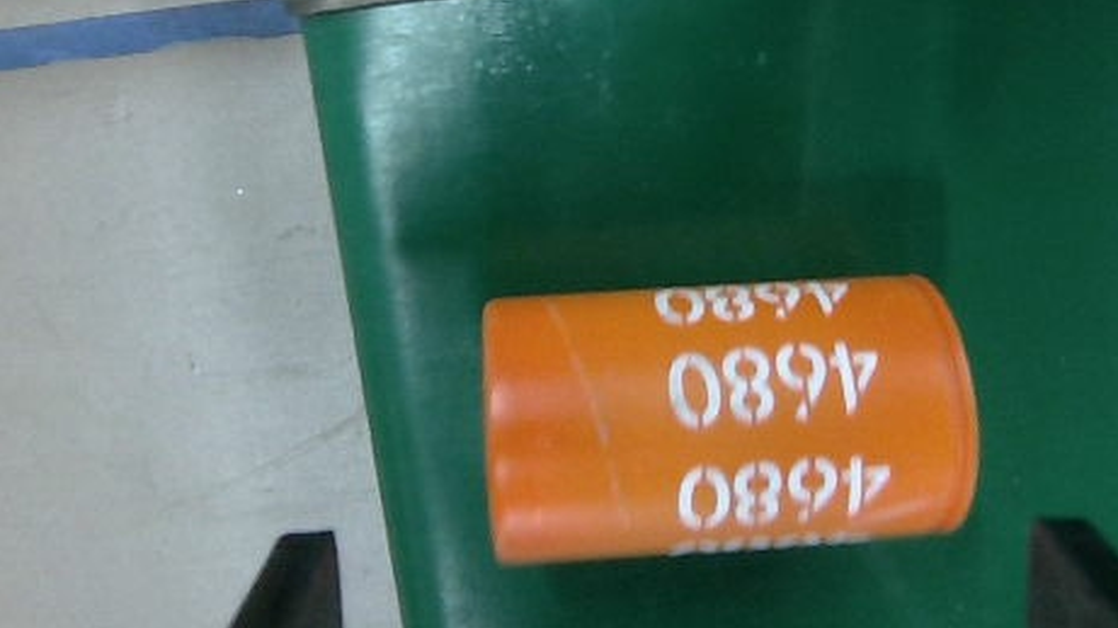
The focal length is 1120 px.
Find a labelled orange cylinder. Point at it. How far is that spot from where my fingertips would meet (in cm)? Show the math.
Where the fingertips would meet: at (673, 550), depth: about 16.0 cm
Labelled orange cylinder: at (782, 410), depth: about 17.9 cm
Forward = object depth - fingertip depth = 17.9 - 16.0 = 1.9 cm
Right of the fingertips: about 1.9 cm
Down from the fingertips: about -1.5 cm
Distance = sqrt(forward^2 + right^2 + down^2) = sqrt(1.9^2 + 1.9^2 + (-1.5)^2) = 3.1 cm
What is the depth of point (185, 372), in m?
0.29
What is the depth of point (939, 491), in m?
0.18
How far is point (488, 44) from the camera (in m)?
0.21
